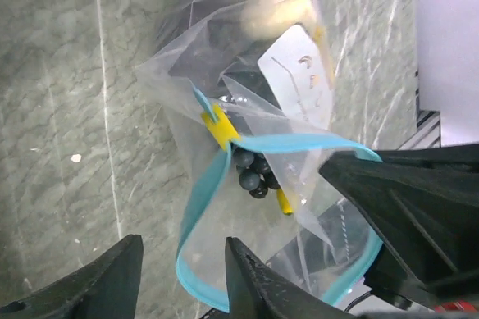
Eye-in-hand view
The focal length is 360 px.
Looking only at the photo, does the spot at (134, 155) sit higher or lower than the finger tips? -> Higher.
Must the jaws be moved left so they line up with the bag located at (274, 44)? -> No.
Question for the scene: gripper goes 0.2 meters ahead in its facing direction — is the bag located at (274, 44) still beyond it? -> No.
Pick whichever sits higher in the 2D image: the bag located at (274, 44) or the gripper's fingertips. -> The bag located at (274, 44).
